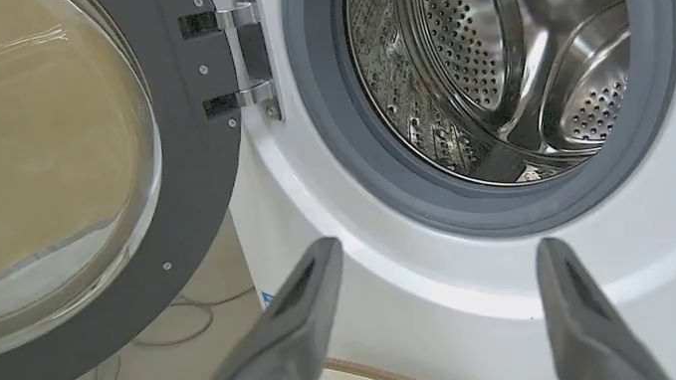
[request] distance from camera to the door seen at 193,170, in centimetres?
[reply] Approx. 49.6cm
[request] What's the camera's distance to the point at 385,162, in centimetres?
[reply] Approx. 51.2cm
[request] What's the distance from my viewpoint to the point at 33,372, in centimetres?
[reply] Approx. 44.8cm
[request] Nearer to camera: the point at 162,54, or the point at 650,9?
[reply] The point at 650,9
[request] Checking: how far is the point at 650,229 from my camera right now, in centimetres?
[reply] Approx. 34.3cm
[request] which one is more distant the point at 68,130 or the point at 441,351
[reply] The point at 441,351
